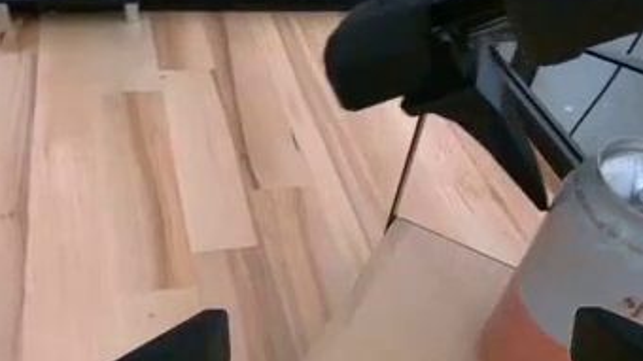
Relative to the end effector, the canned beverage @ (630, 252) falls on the right.
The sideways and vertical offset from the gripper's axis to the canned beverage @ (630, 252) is 3.5 in to the right and 1.2 in down.
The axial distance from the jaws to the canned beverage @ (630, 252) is 4.2 in.
